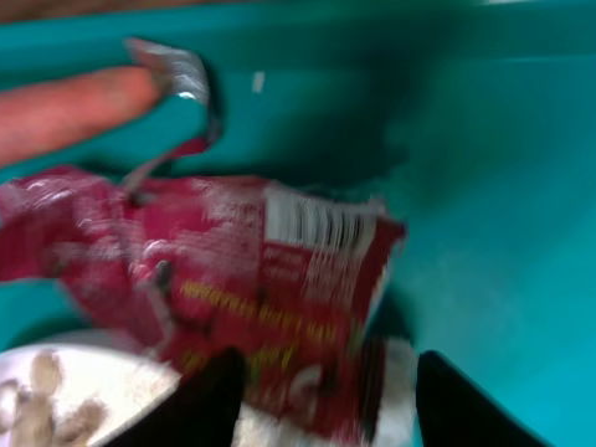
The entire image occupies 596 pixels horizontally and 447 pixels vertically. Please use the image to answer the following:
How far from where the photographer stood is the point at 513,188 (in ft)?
0.344

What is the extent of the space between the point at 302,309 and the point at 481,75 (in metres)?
0.074

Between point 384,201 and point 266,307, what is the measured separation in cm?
4.5

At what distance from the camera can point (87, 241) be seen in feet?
0.424

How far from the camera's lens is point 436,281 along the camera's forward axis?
0.405 ft

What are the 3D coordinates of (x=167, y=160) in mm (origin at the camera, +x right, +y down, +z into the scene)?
(-40, -19, 128)

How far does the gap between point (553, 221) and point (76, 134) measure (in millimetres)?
136

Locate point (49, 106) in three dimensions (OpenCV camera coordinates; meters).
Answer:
(-0.067, -0.032, 0.114)

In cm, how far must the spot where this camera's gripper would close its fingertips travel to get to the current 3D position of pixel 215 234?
4.8

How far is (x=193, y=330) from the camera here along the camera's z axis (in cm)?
11.9

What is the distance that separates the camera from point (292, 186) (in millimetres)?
122

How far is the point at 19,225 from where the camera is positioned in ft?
0.438

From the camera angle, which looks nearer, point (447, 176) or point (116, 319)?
point (447, 176)

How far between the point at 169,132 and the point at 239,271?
48 mm

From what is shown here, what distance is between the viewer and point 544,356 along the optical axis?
0.408 feet

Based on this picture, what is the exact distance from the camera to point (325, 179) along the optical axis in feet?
0.389

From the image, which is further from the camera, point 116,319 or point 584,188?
point 116,319

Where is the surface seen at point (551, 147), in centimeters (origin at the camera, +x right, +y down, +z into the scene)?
(6.5, -2.0, 9.8)

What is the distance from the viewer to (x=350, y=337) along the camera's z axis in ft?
0.320

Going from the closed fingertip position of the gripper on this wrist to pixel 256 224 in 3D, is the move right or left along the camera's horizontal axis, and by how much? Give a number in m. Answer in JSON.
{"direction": "left", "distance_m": 0.018}

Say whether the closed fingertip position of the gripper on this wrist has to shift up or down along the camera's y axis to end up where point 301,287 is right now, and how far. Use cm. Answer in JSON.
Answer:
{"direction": "up", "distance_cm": 1.8}

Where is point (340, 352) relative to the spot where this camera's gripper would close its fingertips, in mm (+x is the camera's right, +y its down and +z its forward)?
(4, -3, 3)

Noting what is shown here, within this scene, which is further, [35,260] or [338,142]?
[35,260]

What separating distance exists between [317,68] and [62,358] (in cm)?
16.2

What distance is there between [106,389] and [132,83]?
0.136 meters
